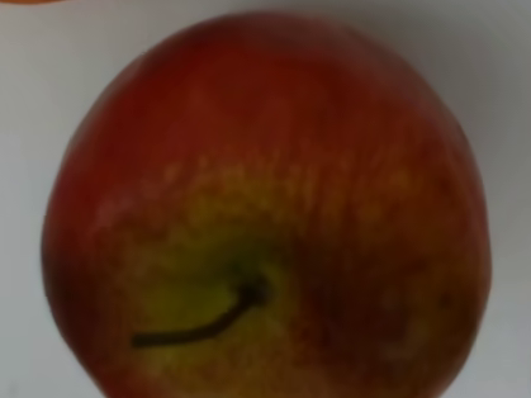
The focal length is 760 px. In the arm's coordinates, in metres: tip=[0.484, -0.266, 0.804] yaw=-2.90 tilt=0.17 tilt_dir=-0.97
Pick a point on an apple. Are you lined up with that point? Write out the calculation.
Apple: at (265, 237)
Spot straight below the gripper: (263, 314)
Offset right in the image ≈ 0.000 m
Offset up in the image ≈ 0.013 m
Image right, in the arm's axes = (cos(yaw), sin(yaw)) = (cos(-2.90), sin(-2.90)) = (-0.971, -0.239)
Image up, in the arm's axes = (-sin(yaw), cos(yaw)) = (0.239, -0.971)
Move = offset right × image right + offset up × image up = 0.000 × (-0.971, -0.239) + 0.013 × (0.239, -0.971) = (0.003, -0.013) m
Goal = tip + move = (0.484, -0.266) + (0.003, -0.013) = (0.487, -0.279) m
Length of the move = √(0.003² + (-0.013)²) = 0.013 m
Lined up (within 0.02 m)? 0.013 < 0.02, so yes
